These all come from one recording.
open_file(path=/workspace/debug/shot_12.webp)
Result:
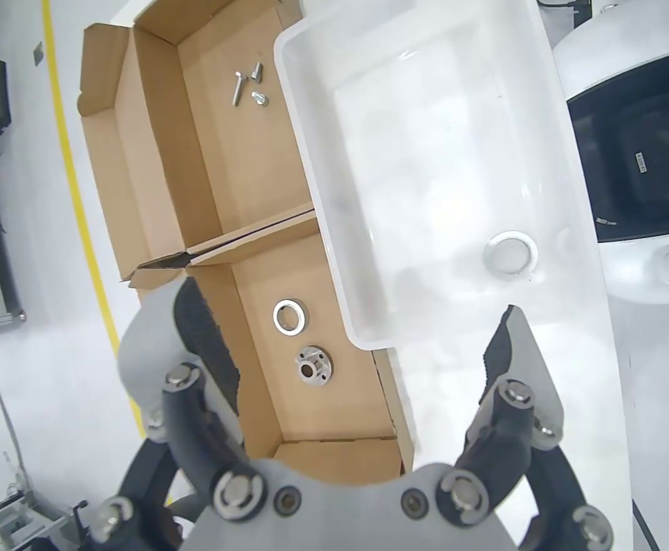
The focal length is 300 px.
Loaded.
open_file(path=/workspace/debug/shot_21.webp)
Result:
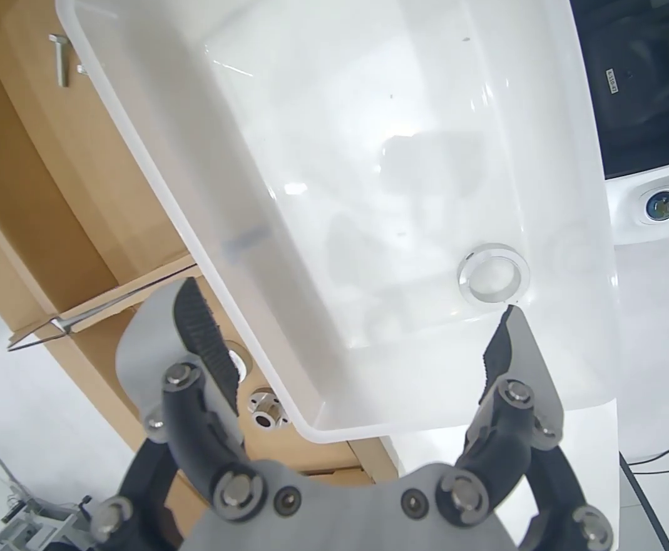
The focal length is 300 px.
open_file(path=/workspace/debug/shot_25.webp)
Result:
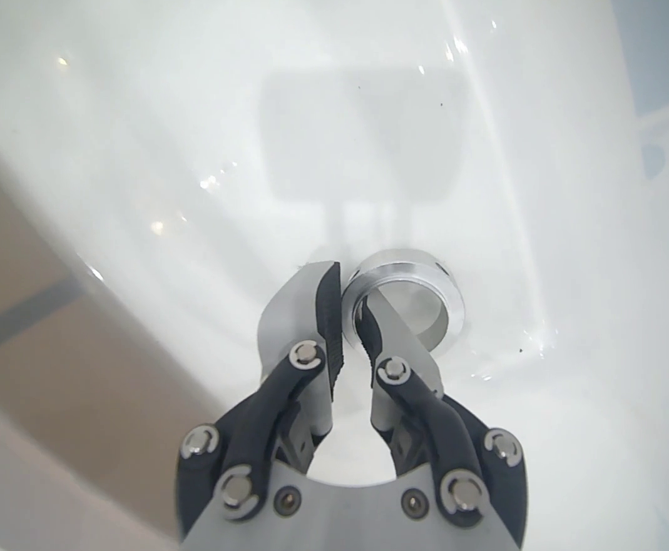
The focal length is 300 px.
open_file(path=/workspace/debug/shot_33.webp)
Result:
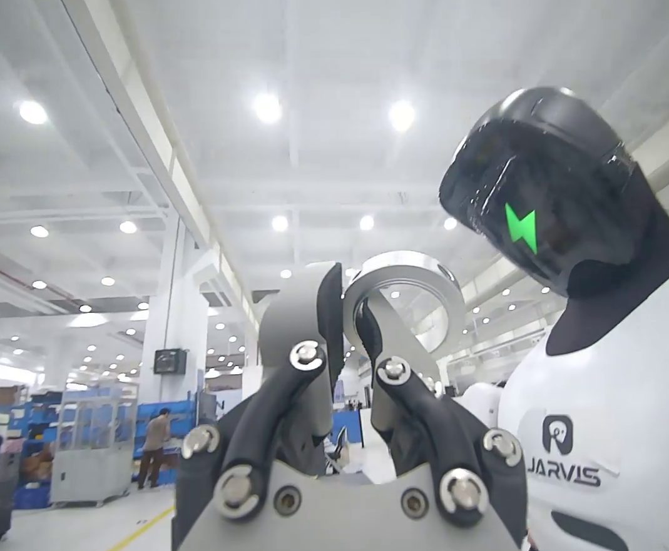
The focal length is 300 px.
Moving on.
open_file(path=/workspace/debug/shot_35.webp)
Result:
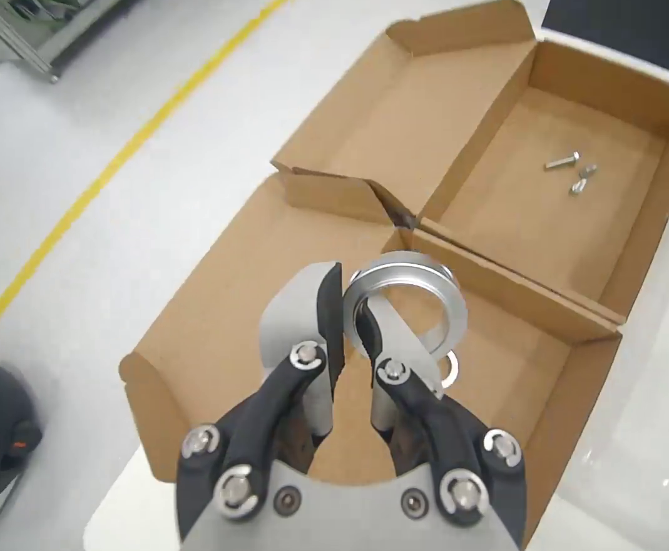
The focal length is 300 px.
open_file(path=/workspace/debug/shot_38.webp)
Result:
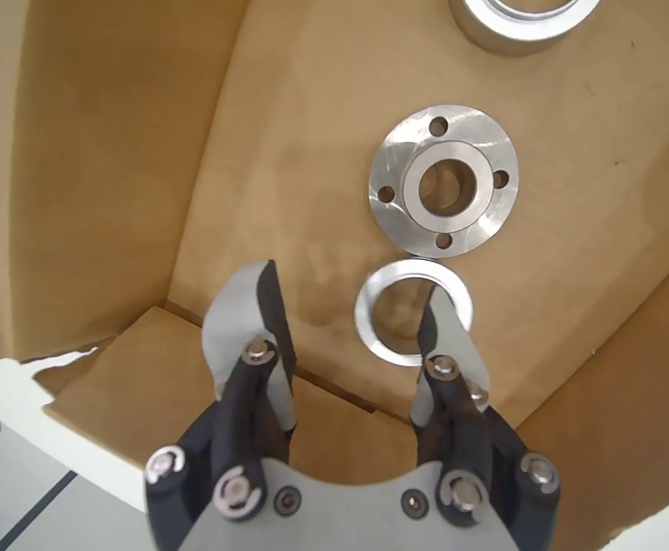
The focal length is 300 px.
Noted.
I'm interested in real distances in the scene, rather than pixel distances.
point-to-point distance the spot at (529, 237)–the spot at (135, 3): 15 cm
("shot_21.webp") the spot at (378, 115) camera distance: 21 cm
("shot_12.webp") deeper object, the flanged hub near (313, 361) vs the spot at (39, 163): The spot at (39, 163)
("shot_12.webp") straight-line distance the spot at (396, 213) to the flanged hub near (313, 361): 22 cm
